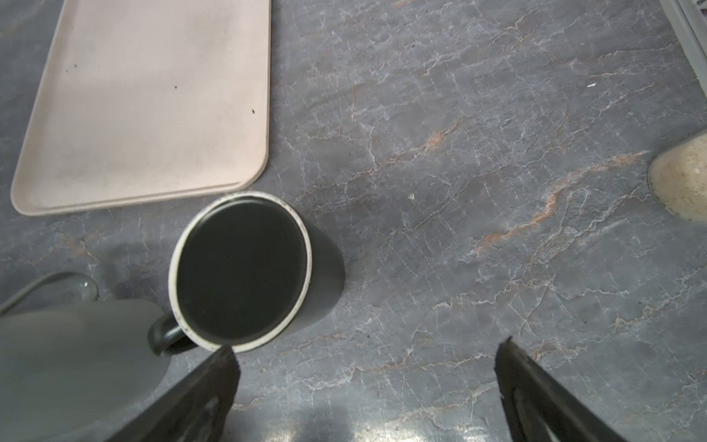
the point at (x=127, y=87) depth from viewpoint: 31cm
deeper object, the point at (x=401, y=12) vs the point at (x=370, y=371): the point at (x=401, y=12)
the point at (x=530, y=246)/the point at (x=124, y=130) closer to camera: the point at (x=530, y=246)
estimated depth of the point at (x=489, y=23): 27cm
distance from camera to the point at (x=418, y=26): 28cm
